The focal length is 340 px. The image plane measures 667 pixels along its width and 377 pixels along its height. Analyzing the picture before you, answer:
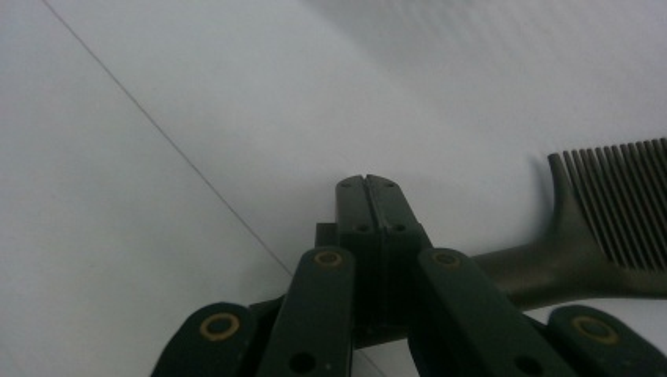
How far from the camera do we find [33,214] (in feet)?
0.415

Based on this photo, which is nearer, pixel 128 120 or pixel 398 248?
pixel 398 248

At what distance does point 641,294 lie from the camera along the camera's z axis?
0.102 metres

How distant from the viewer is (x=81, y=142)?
0.129 meters

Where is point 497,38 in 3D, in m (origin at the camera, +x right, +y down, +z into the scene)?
(0.060, -0.054, 0.123)

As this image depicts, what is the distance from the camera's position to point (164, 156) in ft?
0.413

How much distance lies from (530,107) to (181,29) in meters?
0.133

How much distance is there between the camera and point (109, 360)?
11.9 centimetres

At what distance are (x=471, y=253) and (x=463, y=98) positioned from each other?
0.055m

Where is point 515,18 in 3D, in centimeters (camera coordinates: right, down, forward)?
(6.6, -6.2, 12.3)

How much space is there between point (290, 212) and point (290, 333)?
7.2cm

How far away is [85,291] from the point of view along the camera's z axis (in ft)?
0.401

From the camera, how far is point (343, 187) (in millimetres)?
94

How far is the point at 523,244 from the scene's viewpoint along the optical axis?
0.376 feet

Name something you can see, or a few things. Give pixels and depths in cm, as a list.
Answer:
- dark comb (596,236): 10.4 cm

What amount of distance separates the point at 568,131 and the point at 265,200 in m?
0.109

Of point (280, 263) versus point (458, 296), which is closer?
point (458, 296)

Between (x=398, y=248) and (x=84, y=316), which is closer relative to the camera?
(x=398, y=248)
